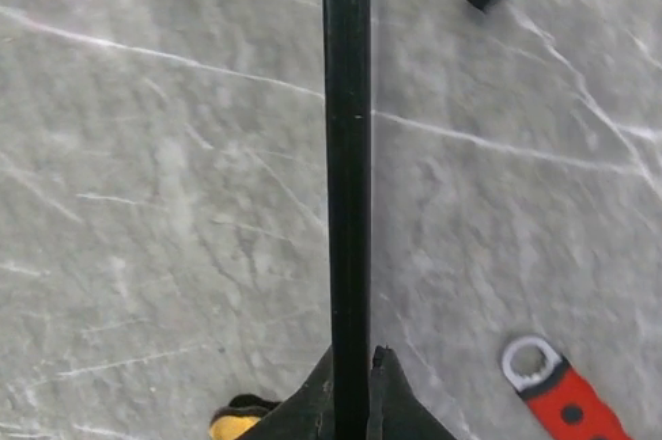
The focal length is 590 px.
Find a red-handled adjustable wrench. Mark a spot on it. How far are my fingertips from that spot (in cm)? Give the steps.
Where the fingertips would meet: pixel (362, 360), depth ≈ 14.9 cm
Red-handled adjustable wrench: pixel (581, 421), depth ≈ 33.5 cm
Ahead = object depth − fingertip depth = 33.5 − 14.9 = 18.6 cm
Right of the fingertips ≈ 11.7 cm
Down from the fingertips ≈ 5.8 cm
Total distance = √(ahead² + right² + down²) = √(18.6² + 11.7² + 5.8²) = 22.7 cm
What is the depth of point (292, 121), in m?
0.296
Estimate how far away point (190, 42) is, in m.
0.284
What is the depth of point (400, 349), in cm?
33.5
